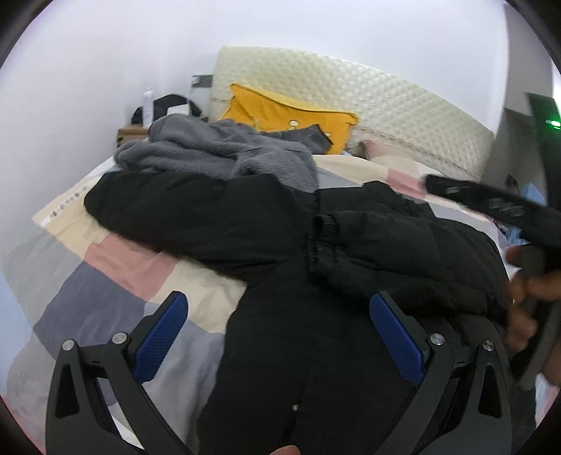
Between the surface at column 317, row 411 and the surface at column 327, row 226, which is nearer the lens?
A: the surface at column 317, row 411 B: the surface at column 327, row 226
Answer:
A: the surface at column 317, row 411
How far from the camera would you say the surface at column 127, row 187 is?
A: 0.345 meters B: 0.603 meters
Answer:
A: 0.345 meters
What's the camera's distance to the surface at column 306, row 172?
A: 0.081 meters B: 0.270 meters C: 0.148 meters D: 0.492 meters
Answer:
D: 0.492 meters
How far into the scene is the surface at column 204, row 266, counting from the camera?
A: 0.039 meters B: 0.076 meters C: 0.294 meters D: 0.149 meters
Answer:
C: 0.294 meters
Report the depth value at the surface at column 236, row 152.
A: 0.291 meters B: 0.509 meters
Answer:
B: 0.509 meters
